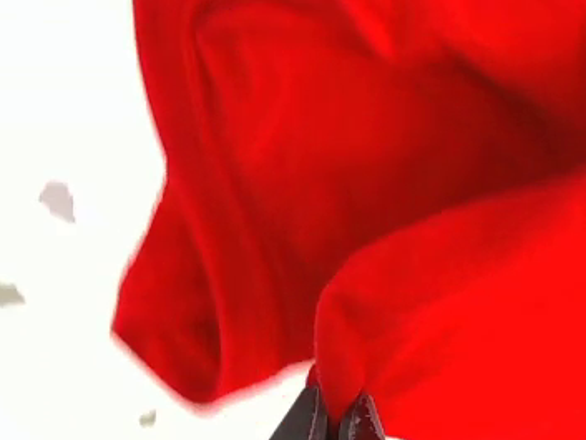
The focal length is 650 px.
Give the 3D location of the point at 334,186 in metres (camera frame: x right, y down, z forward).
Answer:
(0.012, -0.009, 0.191)

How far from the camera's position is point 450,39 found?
174mm

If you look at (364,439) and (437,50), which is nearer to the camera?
(364,439)

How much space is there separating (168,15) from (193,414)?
0.130 metres

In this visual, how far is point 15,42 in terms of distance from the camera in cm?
19.2

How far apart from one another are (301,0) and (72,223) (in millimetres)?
96

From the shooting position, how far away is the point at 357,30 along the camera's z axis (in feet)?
0.567

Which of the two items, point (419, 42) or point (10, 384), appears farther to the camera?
point (10, 384)

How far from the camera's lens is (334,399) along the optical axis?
12.9 cm

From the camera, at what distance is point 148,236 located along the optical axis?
19.9cm

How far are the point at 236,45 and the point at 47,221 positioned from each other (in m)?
0.081

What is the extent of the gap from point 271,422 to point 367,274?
3.33 inches

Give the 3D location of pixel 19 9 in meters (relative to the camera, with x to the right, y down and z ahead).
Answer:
(-0.072, -0.056, 0.190)

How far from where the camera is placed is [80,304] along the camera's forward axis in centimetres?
21.6

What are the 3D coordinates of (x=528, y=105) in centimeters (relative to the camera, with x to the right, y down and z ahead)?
(6.7, -3.2, 18.1)

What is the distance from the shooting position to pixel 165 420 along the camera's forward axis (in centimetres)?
22.7

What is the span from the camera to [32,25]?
0.191 metres

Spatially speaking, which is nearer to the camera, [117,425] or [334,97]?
[334,97]

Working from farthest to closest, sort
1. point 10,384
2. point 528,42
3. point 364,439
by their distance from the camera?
point 10,384, point 528,42, point 364,439

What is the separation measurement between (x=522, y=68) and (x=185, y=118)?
92 mm

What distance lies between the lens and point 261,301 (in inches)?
7.76

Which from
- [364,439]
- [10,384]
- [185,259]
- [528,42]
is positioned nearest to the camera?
[364,439]

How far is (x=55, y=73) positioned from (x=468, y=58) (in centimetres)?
11.5
